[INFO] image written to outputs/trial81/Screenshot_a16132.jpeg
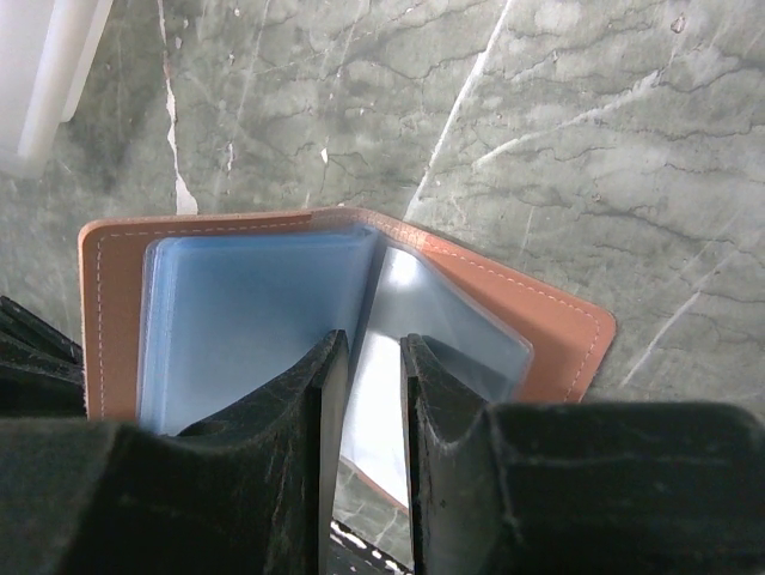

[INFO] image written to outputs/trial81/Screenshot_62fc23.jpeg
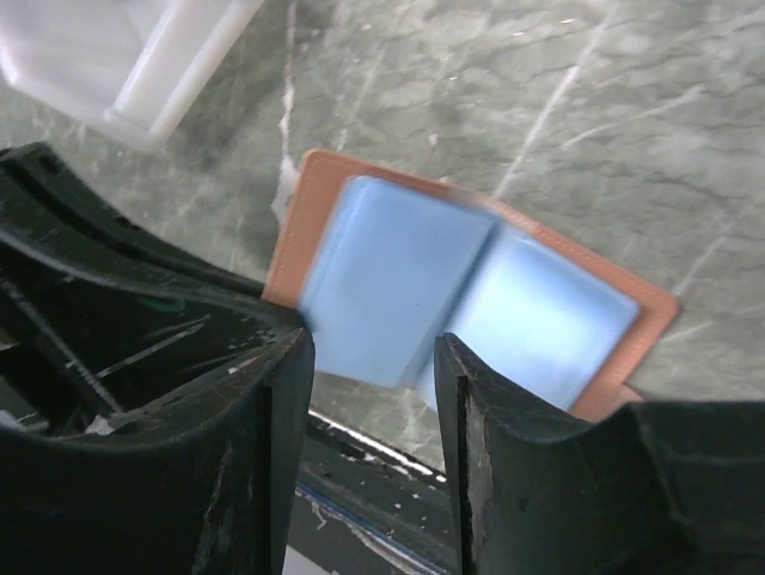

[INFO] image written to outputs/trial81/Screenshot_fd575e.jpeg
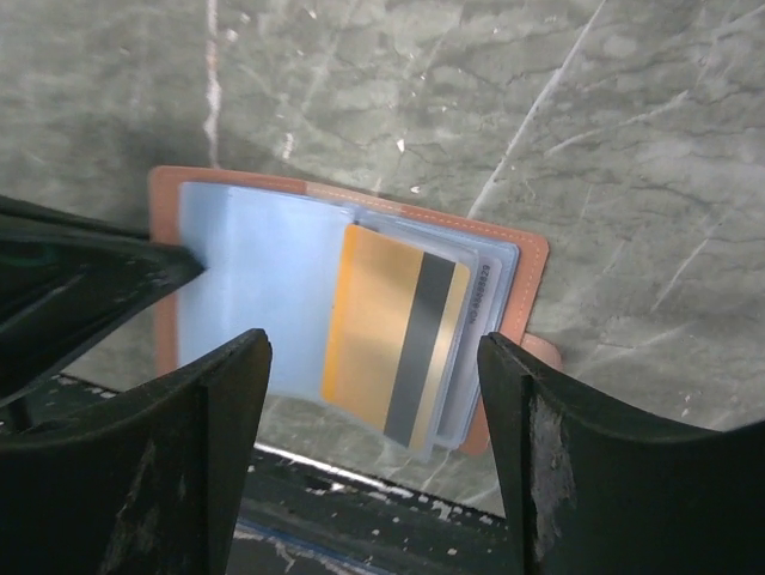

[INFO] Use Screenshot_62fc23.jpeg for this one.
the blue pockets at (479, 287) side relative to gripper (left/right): right
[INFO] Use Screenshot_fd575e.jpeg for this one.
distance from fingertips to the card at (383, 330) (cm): 4.2
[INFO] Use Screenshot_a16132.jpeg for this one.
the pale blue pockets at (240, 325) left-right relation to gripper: left
